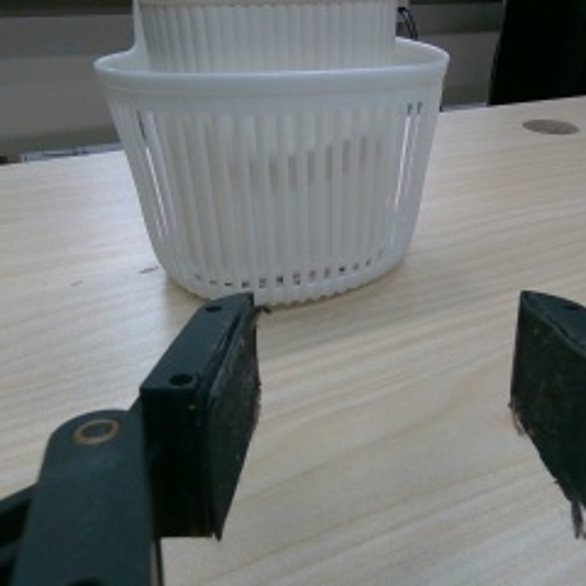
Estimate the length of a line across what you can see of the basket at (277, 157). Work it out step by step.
Actual size ≈ 12.6 cm
Edge pixels: (134, 178), (425, 168)
Apparent size = √((425 − 134)² + (178 − 168)²) = 291 px
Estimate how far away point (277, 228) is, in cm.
22.4
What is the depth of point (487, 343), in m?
0.220
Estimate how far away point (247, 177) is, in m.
0.206
